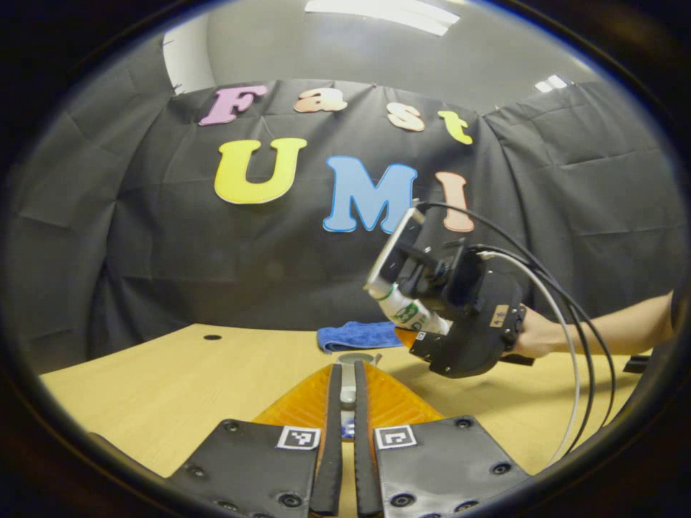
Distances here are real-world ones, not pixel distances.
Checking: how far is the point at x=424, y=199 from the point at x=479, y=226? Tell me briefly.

Approximately 29.6 cm.

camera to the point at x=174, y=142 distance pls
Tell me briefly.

Somewhere near 69.8 cm.

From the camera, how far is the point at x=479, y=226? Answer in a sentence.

I'd say 90.7 cm.

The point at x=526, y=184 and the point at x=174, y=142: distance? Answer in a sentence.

The distance is about 166.0 cm.

